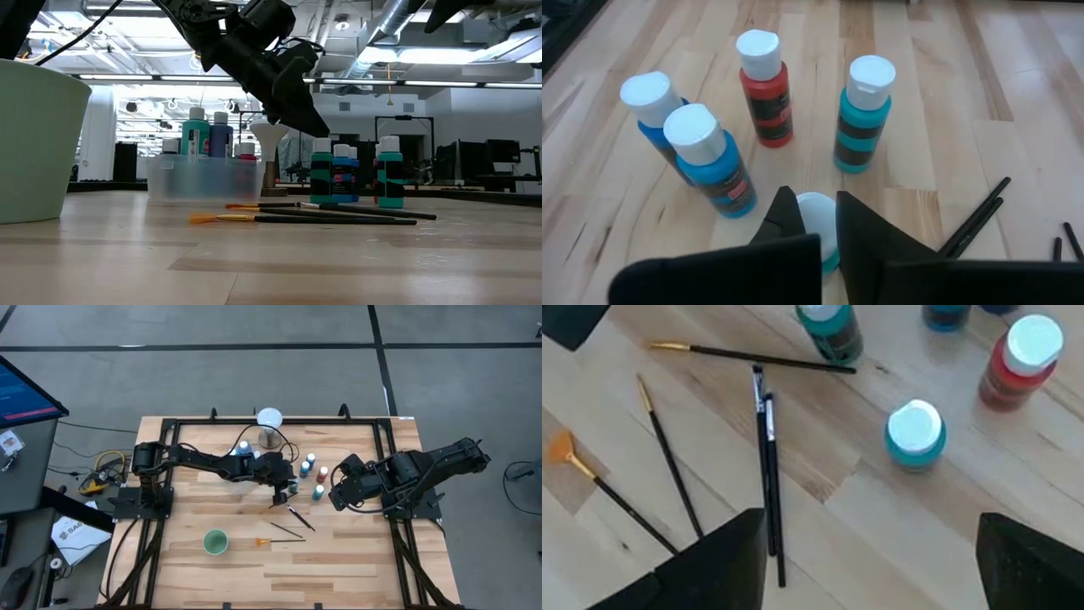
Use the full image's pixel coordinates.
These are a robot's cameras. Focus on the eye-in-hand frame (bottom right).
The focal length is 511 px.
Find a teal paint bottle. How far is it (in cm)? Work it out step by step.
Location: (830, 324)
Edge pixels: (802, 324), (853, 310)
Size in pixels = √((853 − 802)² + (324 − 310)²) = 53 px
Real size ≈ 3.1 cm
Depth = focal length × real size / size in pixels = 511 × 3.1 / 53 = 29.9 cm
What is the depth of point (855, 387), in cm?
37.1
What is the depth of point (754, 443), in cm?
37.8
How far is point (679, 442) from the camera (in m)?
0.389
